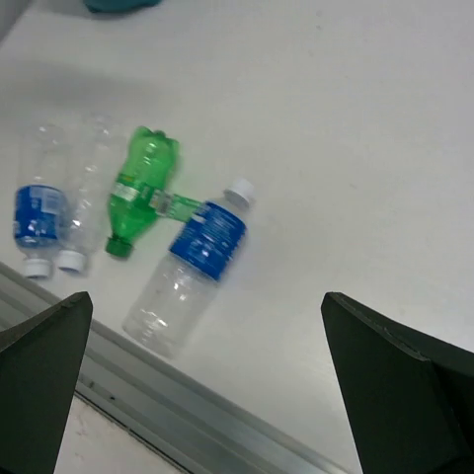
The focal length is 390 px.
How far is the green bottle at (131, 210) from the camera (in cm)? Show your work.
Real size ≈ 15.7 cm
Edges: (116, 255), (160, 132)
Size in the image = √((160 − 116)² + (255 − 132)²) = 131 px
Distance from the camera = focal length × real size ÷ size in the image = 390 × 15.7 ÷ 131 = 46.7 cm
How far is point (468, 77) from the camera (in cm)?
45.0
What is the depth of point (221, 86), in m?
0.544
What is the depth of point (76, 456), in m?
0.409
